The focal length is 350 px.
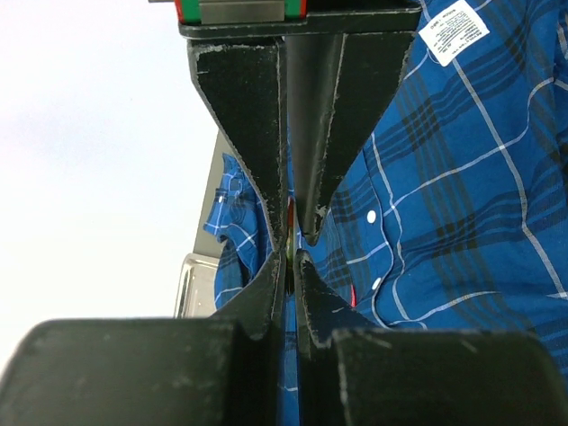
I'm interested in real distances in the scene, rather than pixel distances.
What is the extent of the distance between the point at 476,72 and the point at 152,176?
22.62 inches

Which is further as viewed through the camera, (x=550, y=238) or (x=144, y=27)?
(x=144, y=27)

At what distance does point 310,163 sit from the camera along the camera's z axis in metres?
0.111

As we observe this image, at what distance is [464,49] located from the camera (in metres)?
0.297

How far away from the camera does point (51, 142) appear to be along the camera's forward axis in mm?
587

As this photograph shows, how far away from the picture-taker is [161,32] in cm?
66.4

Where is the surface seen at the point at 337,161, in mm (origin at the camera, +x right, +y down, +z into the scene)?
(17, -16, 109)

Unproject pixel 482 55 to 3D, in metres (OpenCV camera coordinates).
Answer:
(0.164, -0.130, 0.285)

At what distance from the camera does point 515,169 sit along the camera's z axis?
25.0 cm

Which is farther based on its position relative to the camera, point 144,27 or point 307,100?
point 144,27

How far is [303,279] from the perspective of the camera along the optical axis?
108 mm

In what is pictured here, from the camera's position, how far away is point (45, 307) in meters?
0.606

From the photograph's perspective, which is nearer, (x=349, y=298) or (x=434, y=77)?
(x=434, y=77)

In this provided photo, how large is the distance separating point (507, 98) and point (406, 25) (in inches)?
9.16

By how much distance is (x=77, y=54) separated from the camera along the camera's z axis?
59.4cm

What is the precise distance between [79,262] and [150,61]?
1.289 feet

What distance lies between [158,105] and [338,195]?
1.484 ft
